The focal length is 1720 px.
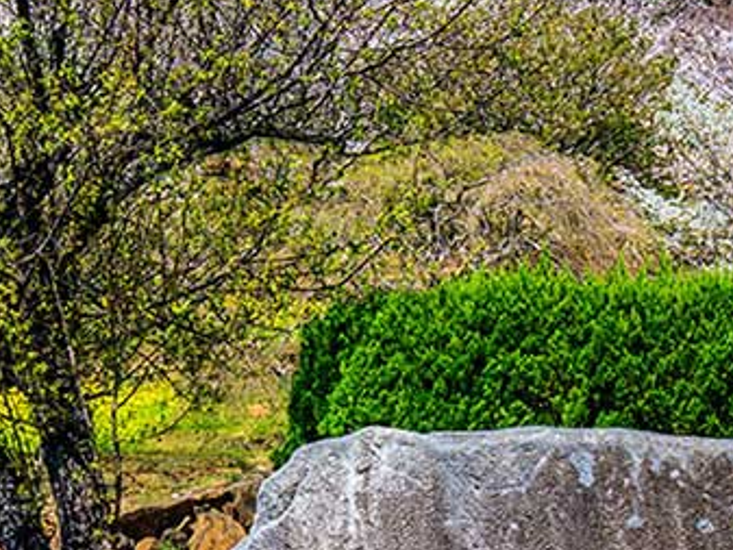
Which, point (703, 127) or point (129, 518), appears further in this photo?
point (703, 127)

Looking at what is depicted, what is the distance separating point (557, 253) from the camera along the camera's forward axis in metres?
12.2

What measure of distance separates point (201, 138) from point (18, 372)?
109 centimetres

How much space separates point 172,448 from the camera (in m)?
14.3

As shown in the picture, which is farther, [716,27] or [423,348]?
[716,27]

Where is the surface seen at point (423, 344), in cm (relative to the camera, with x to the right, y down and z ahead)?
(21, 26, 648)

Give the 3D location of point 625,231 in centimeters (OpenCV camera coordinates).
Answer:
(189, -32, 1256)

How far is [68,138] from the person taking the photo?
5.57 meters

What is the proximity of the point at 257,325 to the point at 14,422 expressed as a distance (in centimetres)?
102

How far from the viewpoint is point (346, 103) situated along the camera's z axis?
23.1ft

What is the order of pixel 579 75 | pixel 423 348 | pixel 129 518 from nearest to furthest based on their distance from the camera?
pixel 423 348
pixel 129 518
pixel 579 75

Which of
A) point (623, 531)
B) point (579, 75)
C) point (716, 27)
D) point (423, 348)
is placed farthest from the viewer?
point (716, 27)

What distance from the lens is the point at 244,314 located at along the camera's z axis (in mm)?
6399

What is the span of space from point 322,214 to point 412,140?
4.32 metres

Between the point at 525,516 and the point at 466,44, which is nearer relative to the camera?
the point at 525,516

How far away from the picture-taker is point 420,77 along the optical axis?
723 cm

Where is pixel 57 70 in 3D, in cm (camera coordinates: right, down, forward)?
(-105, -69, 584)

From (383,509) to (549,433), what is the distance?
1.94 ft

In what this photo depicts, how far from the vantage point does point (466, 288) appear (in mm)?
6491

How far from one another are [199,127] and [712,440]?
2.11 meters

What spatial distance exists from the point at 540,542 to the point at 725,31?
62.8ft

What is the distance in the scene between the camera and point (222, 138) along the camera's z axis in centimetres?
636

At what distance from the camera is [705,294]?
6.18 meters
